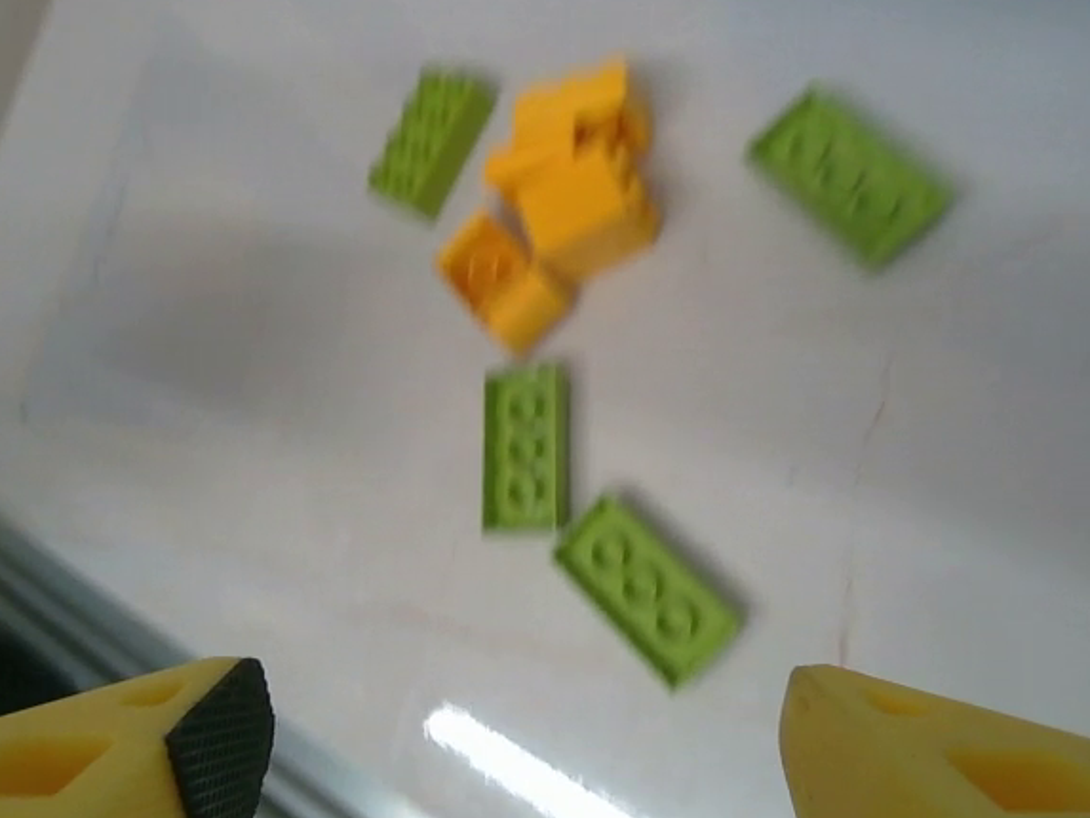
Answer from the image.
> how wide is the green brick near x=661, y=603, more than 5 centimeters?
no
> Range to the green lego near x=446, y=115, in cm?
The depth of the green lego near x=446, y=115 is 32.8 centimeters.
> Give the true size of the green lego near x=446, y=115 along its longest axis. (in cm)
The actual length of the green lego near x=446, y=115 is close to 6.4 centimeters.
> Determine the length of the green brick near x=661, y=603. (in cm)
The object referred to as the green brick near x=661, y=603 is roughly 6.4 centimeters long.
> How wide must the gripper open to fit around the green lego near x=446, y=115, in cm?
The real width of the green lego near x=446, y=115 is roughly 3.4 centimeters.
